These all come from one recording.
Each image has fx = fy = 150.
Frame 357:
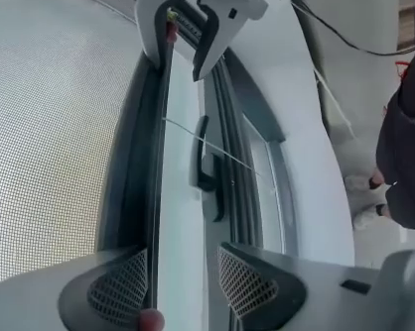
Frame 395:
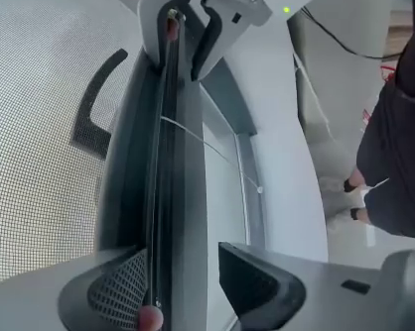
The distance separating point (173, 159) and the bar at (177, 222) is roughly 46 mm.
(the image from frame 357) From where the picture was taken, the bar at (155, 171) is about 107 mm away.
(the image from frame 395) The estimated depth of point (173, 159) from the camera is 109 mm.
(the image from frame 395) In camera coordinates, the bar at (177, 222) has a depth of 97 mm.
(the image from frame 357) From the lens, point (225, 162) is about 255 mm away.
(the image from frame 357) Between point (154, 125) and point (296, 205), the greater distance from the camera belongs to point (296, 205).
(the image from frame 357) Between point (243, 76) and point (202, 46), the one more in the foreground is point (202, 46).
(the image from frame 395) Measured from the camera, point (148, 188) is 97 mm away.
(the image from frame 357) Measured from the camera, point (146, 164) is 106 mm away.
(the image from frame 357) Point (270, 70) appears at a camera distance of 483 mm.
